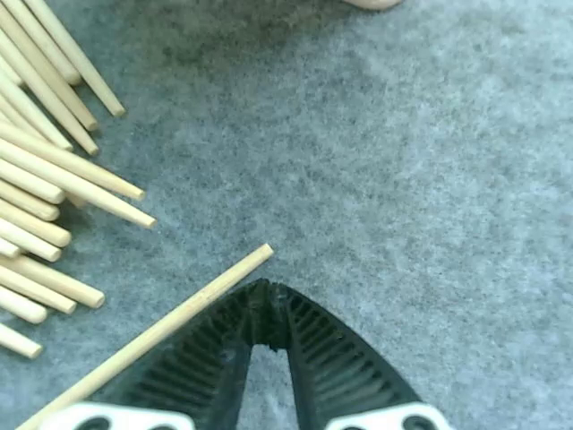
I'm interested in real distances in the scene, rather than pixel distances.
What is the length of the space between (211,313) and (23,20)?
0.427ft

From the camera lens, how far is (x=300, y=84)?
152mm

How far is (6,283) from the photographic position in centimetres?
13.0

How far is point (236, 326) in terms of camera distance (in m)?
0.102

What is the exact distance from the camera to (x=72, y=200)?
5.36 inches

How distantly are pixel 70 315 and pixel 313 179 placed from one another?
0.095 metres

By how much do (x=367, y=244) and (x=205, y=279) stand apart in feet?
0.190

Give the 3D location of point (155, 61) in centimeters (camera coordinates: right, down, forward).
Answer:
(-5.3, -5.8, 15.2)

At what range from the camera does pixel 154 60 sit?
152mm

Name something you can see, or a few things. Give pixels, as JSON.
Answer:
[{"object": "stray chopstick", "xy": [153, 336]}]

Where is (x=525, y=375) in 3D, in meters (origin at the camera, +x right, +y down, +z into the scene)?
(0.078, 0.055, 0.138)

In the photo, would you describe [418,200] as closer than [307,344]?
No

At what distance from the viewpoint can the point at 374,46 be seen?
15.6 centimetres

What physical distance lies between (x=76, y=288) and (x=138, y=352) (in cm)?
2.9

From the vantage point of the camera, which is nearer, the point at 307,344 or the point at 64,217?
the point at 307,344

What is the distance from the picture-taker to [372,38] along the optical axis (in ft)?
0.514

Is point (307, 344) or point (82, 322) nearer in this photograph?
point (307, 344)

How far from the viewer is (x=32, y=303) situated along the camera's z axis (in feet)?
0.426
